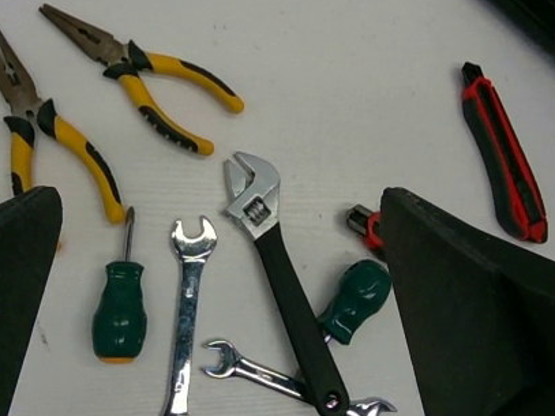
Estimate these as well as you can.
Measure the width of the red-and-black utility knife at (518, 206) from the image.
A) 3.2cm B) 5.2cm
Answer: A
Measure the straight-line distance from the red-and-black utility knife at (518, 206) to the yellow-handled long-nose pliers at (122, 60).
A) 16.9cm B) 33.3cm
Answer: B
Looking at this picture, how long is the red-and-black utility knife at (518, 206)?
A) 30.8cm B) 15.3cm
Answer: B
